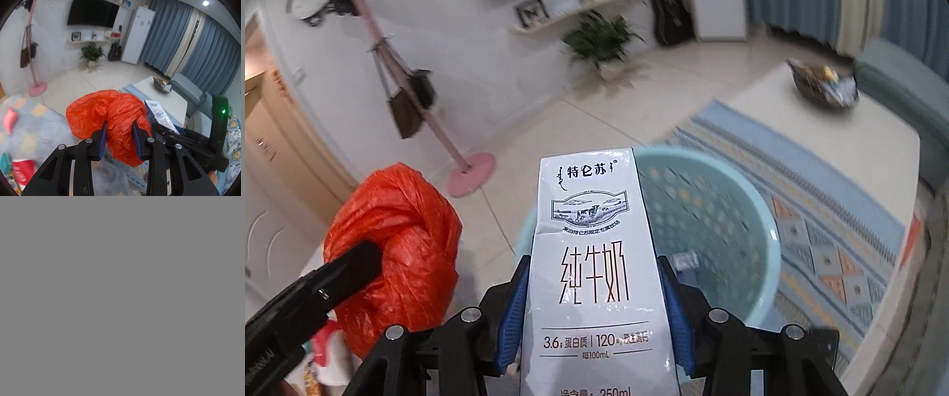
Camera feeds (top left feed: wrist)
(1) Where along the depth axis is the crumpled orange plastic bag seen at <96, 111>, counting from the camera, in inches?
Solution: about 5.0 inches
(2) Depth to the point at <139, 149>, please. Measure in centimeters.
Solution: about 7.0 centimeters
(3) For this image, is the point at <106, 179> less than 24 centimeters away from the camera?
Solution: yep
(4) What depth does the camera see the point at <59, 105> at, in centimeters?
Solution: about 99.4 centimeters
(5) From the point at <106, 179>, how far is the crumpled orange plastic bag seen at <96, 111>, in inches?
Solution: about 4.8 inches
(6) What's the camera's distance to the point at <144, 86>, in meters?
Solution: about 1.009 meters
